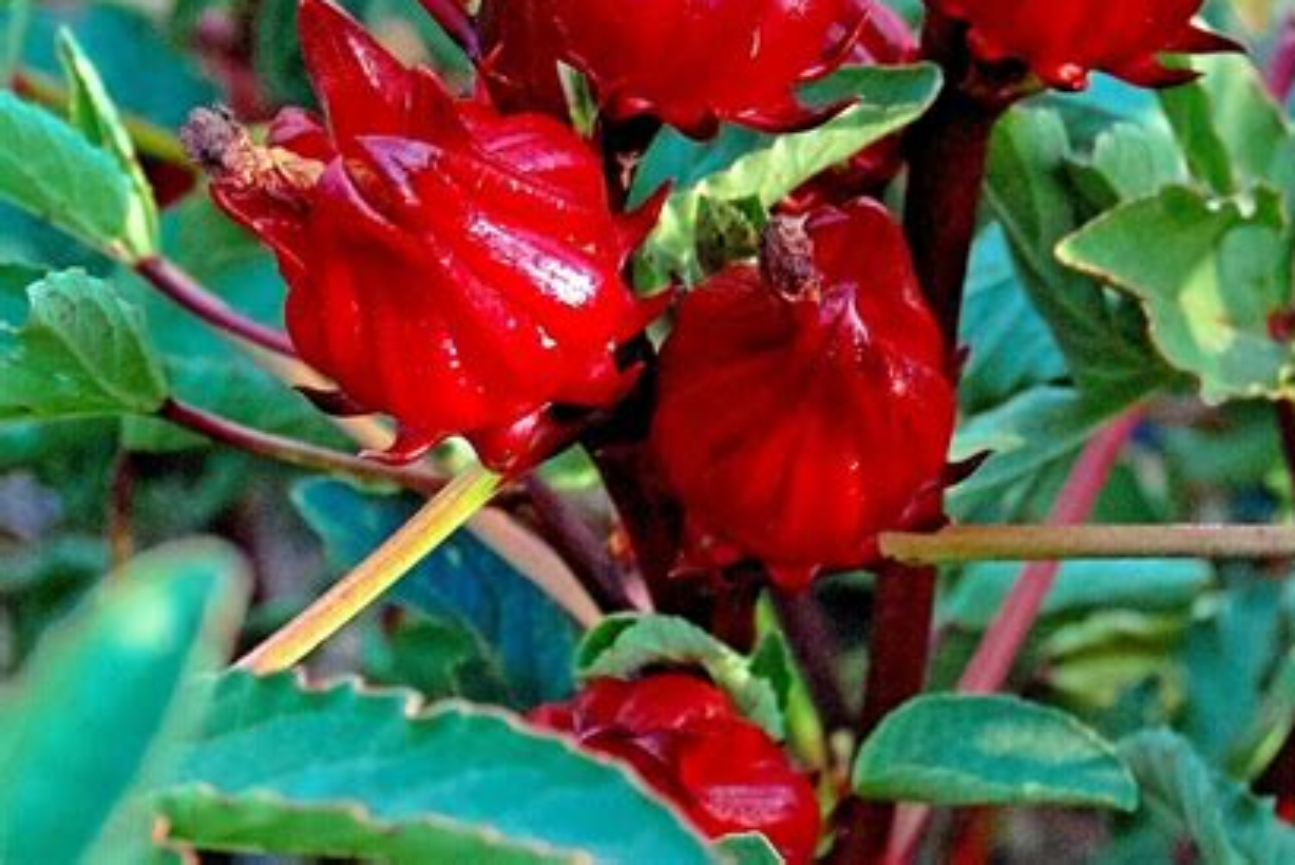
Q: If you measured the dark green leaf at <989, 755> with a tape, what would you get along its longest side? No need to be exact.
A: around 29 millimetres
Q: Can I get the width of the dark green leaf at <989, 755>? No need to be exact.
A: around 11 millimetres
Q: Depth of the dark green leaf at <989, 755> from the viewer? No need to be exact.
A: around 403 millimetres
